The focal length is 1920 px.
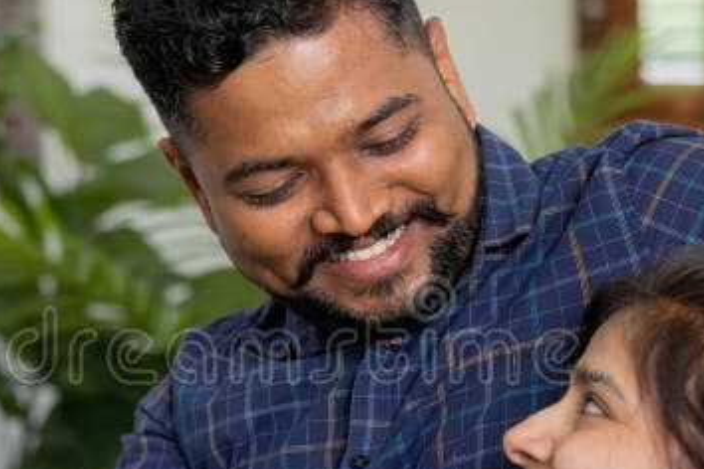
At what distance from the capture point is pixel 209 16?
138cm

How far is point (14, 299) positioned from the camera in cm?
270

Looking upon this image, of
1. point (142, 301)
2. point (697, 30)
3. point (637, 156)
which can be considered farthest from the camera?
point (697, 30)

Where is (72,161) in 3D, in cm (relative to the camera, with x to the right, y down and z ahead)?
(-46, -12, 315)

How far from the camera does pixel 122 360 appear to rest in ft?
8.90

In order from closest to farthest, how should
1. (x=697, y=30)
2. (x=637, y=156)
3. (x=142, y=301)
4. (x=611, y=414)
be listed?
(x=611, y=414), (x=637, y=156), (x=142, y=301), (x=697, y=30)

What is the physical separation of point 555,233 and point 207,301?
1263 mm

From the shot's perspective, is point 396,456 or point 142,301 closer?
point 396,456

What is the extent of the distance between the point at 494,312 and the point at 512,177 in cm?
11

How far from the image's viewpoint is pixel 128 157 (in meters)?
2.78

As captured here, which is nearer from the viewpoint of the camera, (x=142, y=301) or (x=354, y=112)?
(x=354, y=112)

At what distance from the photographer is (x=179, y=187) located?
2.72 metres

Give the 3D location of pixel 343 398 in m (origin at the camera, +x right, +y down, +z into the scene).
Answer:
(-0.01, 0.12, 1.40)

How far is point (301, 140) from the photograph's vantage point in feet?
4.46

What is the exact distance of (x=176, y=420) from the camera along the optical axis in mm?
1481

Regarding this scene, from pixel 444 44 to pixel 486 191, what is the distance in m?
0.20

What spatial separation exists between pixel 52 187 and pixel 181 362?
1.68m

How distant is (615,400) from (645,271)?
115mm

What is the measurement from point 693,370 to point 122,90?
216cm

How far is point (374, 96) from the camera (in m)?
1.36

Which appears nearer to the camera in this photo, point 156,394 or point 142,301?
point 156,394

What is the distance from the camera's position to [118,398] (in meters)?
2.75

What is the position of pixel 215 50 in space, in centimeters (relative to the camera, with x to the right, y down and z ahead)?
(-10, -13, 138)
